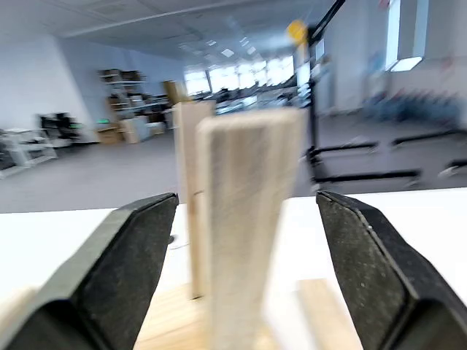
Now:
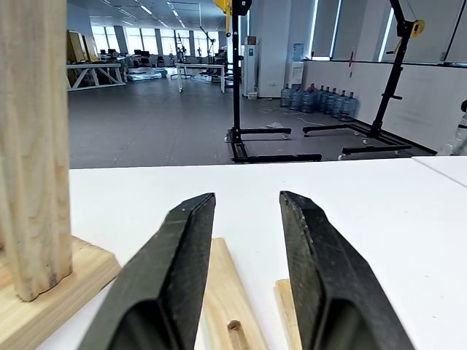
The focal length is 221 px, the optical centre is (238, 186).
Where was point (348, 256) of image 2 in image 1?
on the gripper
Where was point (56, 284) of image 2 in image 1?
hidden
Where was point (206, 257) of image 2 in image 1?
on the gripper
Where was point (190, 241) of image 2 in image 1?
on the gripper
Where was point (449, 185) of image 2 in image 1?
out of view
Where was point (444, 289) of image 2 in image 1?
out of view
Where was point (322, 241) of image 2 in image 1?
on the gripper
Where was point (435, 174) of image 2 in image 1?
out of view
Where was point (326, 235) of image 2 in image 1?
on the gripper
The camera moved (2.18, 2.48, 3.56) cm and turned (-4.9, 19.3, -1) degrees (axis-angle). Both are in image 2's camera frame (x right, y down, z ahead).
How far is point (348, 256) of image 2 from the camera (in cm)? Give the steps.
In image 1: it moves with the camera, so can't triangulate
Depth by eye ≈ 6.1 cm
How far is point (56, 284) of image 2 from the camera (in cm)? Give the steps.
In image 1: hidden, so can't triangulate
Depth by eye ≈ 20.4 cm
